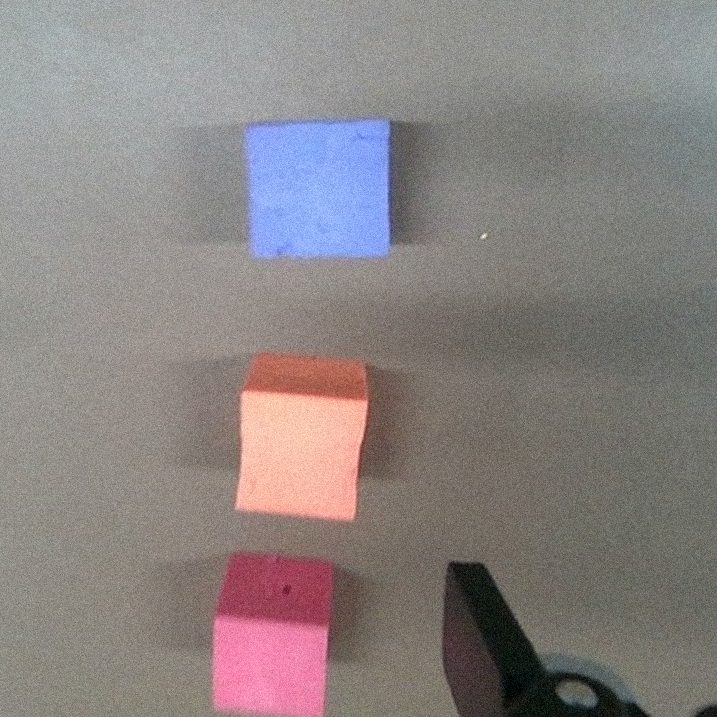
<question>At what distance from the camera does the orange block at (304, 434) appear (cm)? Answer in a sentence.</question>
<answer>Looking through the camera, the orange block at (304, 434) is about 37.1 centimetres away.</answer>
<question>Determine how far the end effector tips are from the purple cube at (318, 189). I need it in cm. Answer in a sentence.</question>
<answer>The distance from the fingertips to the purple cube at (318, 189) is 21.3 centimetres.</answer>
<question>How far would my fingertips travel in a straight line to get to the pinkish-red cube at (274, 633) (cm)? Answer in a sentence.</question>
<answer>The pinkish-red cube at (274, 633) sits 26.0 centimetres from the gripper's fingertips.</answer>
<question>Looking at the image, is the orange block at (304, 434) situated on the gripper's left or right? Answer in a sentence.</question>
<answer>Relative to the gripper, the orange block at (304, 434) is on the right.</answer>
